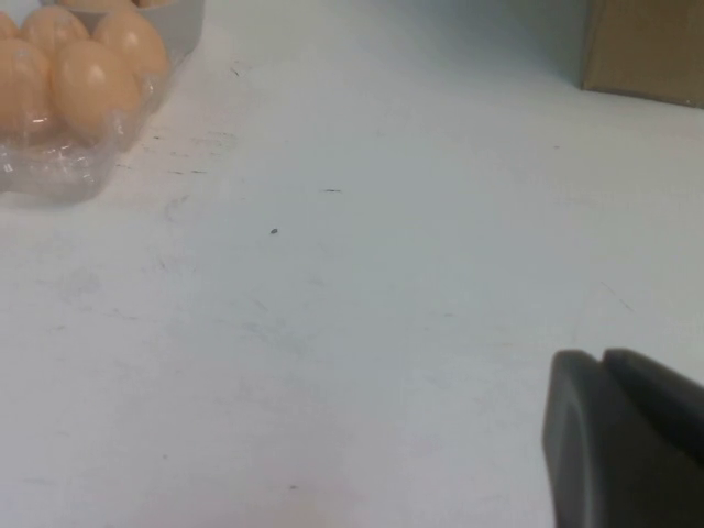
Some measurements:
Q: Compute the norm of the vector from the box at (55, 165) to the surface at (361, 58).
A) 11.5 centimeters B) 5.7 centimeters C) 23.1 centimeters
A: C
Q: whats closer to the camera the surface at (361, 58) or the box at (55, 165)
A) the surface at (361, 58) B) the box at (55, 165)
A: B
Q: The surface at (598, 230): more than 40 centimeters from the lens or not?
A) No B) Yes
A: A
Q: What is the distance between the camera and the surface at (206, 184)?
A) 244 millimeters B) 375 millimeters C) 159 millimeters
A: B
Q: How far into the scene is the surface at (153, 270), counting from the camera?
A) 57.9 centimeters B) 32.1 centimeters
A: B
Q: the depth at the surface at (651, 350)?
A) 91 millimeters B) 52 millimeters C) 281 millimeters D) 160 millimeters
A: C
